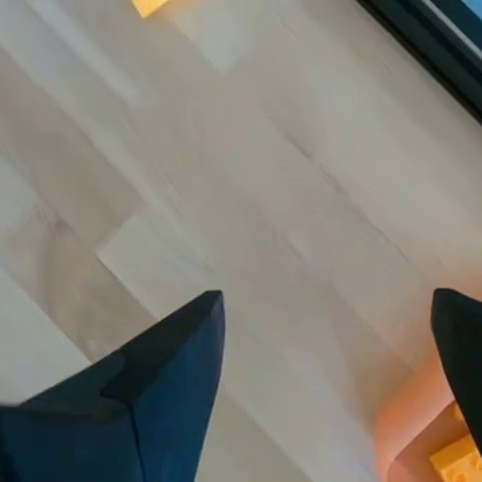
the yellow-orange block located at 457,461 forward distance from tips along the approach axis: 0.096 m
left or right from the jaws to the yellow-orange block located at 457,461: right
